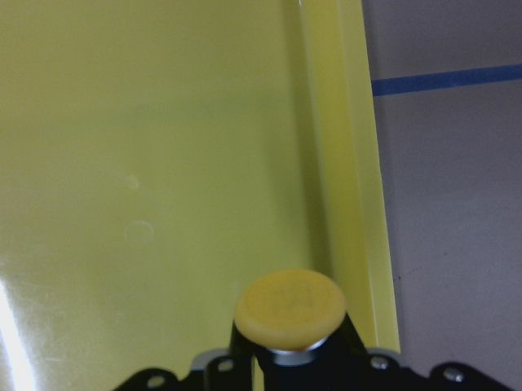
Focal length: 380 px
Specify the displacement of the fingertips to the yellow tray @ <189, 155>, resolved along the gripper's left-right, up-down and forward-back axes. The yellow tray @ <189, 155> is 5.3 centimeters left, 7.4 centimeters up and 6.0 centimeters forward.
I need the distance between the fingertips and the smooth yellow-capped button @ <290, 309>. My estimate: 2.9 centimeters.
